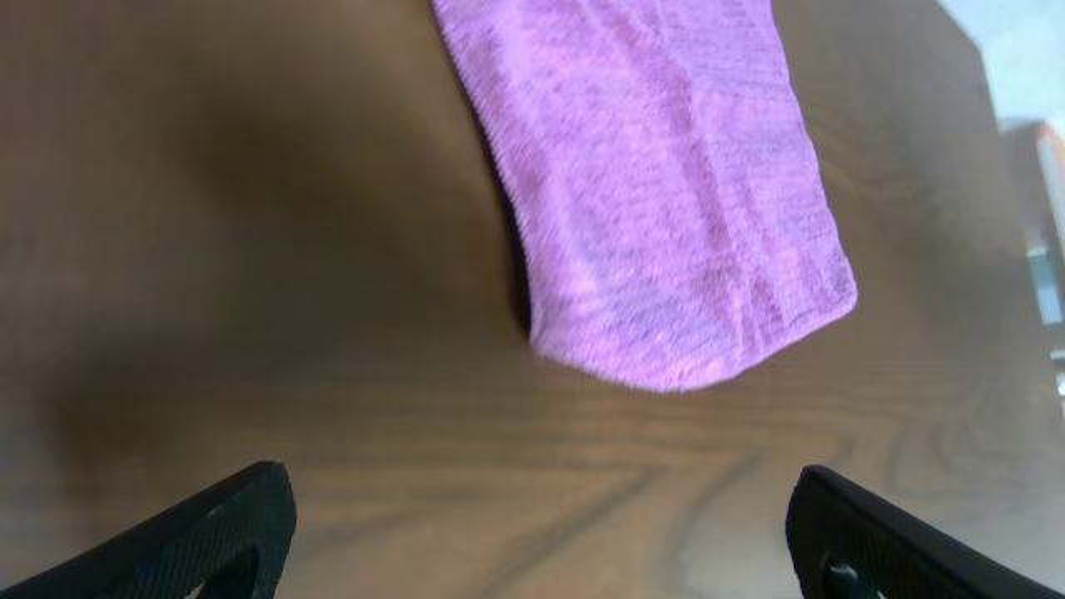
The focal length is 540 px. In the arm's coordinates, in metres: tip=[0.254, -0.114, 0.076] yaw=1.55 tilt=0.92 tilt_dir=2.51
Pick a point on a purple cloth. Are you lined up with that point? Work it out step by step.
Purple cloth: pixel (629, 90)
Going straight down, the gripper lands at: (357, 469)
Error right in the image ≈ 0.120 m
Error up in the image ≈ 0.181 m
Image right, in the arm's axes = (cos(yaw), sin(yaw)) = (cos(1.55), sin(1.55)) = (0.021, 1.000)
Image up, in the arm's axes = (-sin(yaw), cos(yaw)) = (-1.000, 0.021)
Move = error right × image right + error up × image up = 0.120 × (0.021, 1.000) + 0.181 × (-1.000, 0.021) = (-0.178, 0.124) m
Goal = tip + move = (0.254, -0.114) + (-0.178, 0.124) = (0.076, 0.010) m
Length of the move = √((-0.178)² + 0.124²) = 0.217 m
Lined up (within 0.02 m)? 0.217 ≥ 0.02, so no
